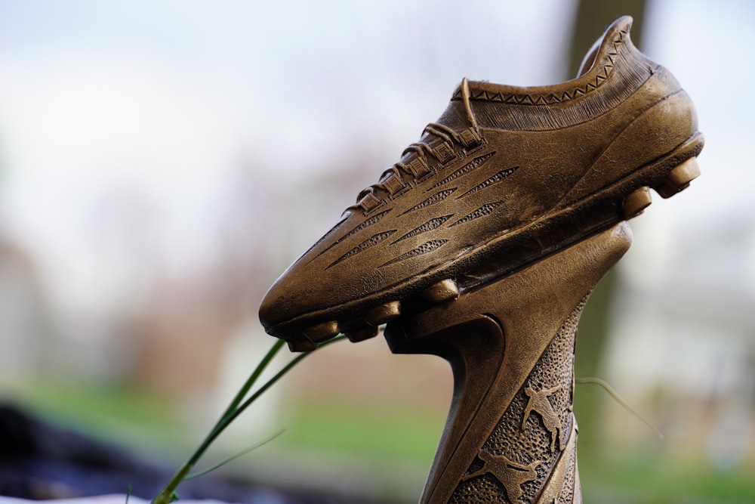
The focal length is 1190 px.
[request] Depth to the shoe sole, please. Use cm. Answer in JSON.
[reply] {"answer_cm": 34.6}
[request] What depth does the camera see point (523,331) at? Use cm. Answer in JSON.
[reply] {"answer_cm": 35.2}
[request] How far does the camera sit from the bronze soccer cleat sculpture? Use cm. Answer in JSON.
[reply] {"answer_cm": 34.6}
[request] Guess how far point (549,136) is from the lens. Use cm. Answer in JSON.
[reply] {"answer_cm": 34.6}
[request] dist the bronze soccer cleat sculpture seen at (495,192) to the shoe sole seen at (497,248)? Use cm. Answer in JSON.
[reply] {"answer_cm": 1.6}
